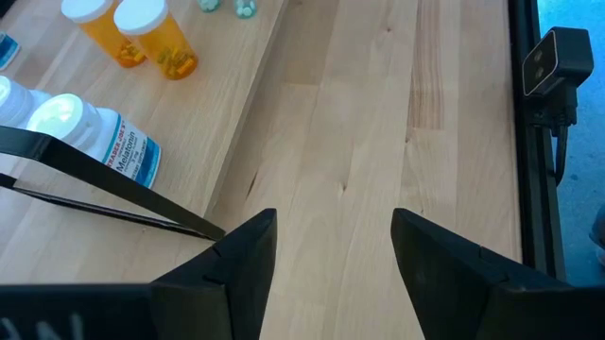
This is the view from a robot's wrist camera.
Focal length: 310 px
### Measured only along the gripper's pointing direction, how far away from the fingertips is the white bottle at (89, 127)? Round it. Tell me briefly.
About 10 cm, forward only.

